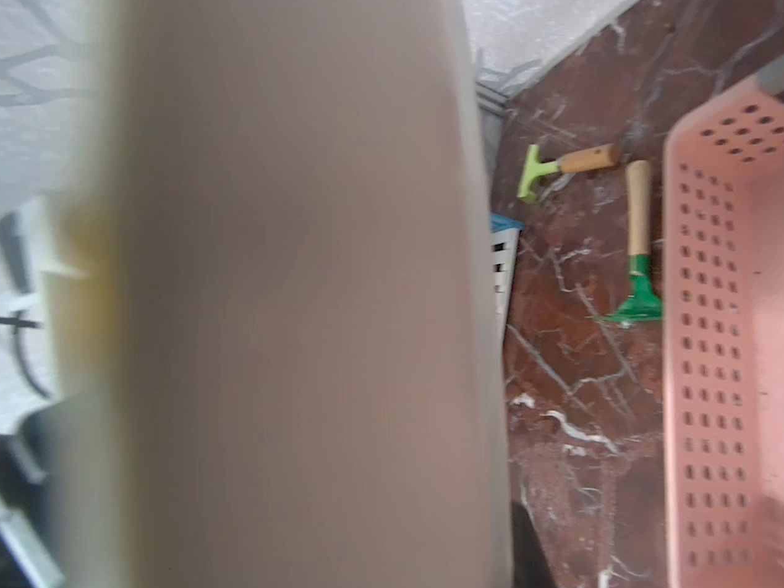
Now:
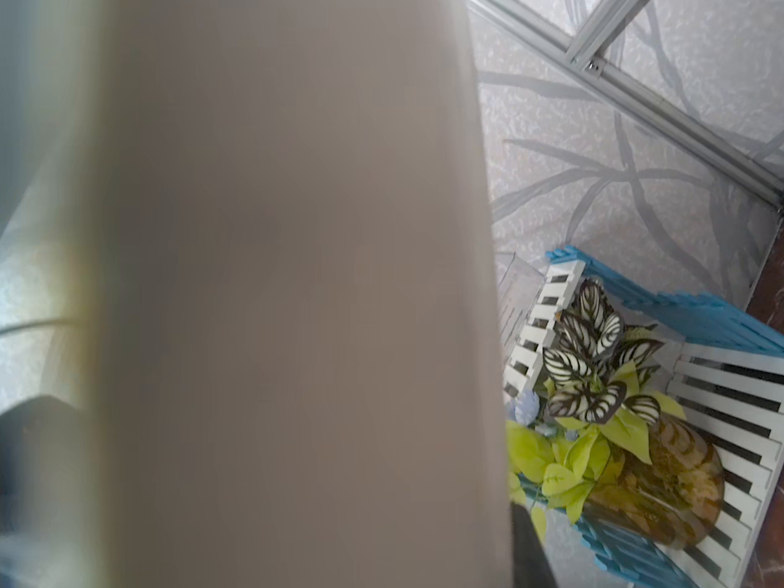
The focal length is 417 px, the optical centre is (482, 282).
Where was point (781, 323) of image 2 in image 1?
[503, 206]
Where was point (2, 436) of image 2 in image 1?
out of view
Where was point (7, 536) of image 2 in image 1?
out of view
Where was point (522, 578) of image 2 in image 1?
on the gripper
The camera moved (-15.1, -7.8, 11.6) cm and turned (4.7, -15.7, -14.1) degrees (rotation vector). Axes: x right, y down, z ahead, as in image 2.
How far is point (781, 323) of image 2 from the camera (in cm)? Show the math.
Match in image 1: (503, 206)
Lens distortion: small
Corrected for the turn = (503, 206) rotated by (-4.7, 15.7, 14.1) degrees = (635, 260)
Shift in x = 635 - 781 = -146 px
Pixels from centre = 635 - 482 = 153 px
Depth = (focal length · move right - pixels from centre · move ahead) / shift = (417 · (-15.1) - 153 · 11.6) / (-146) = (-6296.7 - 1774.8) / (-146) = -8071.5 / (-146) = 55.3 cm
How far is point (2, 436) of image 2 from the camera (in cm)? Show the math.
Match in image 1: out of view, so can't triangulate
Depth ≈ 16.1 cm
